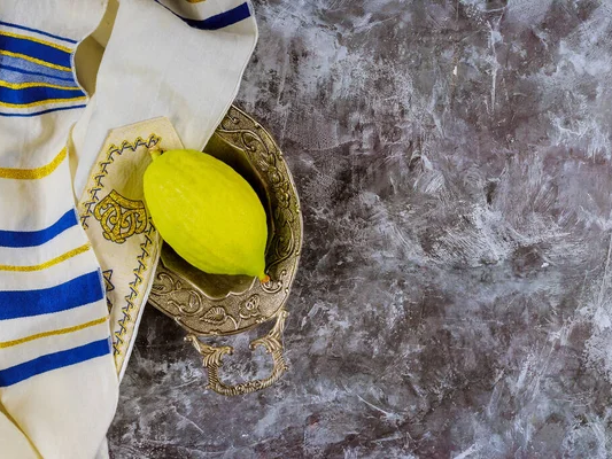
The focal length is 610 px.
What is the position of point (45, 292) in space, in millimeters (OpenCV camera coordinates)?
(-265, 64, 619)

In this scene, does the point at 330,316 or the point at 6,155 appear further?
the point at 330,316

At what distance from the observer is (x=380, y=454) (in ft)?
2.46

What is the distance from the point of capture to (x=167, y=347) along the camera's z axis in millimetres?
721

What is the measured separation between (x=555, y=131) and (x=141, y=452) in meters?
0.63

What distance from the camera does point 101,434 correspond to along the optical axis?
0.65 m

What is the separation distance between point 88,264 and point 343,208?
11.4 inches

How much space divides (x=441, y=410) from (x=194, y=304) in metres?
0.33

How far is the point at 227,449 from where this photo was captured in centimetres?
74

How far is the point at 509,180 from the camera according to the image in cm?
73

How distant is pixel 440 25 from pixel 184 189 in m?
0.38

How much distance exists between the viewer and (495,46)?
73 cm

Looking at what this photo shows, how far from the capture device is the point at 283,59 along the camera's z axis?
2.35 ft

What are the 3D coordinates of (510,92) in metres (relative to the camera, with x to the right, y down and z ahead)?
(0.25, -0.17, 0.73)

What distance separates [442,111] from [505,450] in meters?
0.43

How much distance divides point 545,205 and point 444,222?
0.13m

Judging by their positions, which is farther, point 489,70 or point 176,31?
point 489,70

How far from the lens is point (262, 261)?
23.6 inches

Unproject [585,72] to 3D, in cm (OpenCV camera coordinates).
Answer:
(34, -19, 74)

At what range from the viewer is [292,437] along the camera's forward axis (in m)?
0.74

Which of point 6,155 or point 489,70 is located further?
point 489,70
